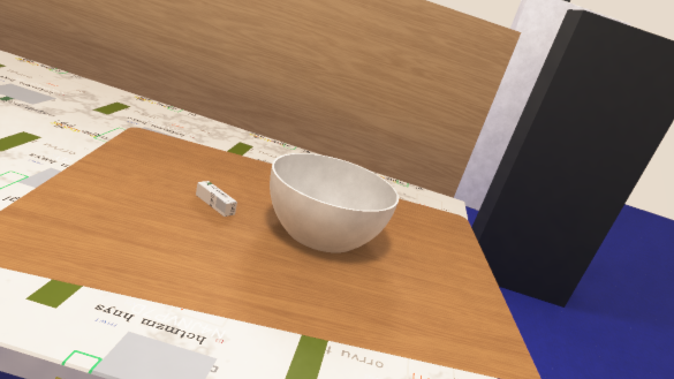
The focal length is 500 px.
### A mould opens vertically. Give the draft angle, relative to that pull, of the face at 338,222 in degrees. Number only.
9

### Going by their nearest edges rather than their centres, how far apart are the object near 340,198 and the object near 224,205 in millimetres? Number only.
44

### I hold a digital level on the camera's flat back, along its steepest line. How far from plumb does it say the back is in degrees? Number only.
22

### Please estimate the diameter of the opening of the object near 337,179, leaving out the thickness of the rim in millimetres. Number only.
165

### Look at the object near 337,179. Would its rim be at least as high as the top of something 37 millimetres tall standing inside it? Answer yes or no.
yes

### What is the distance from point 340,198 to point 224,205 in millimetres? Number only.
174

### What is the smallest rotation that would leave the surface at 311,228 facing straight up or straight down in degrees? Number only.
69

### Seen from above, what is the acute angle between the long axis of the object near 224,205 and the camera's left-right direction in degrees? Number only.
43

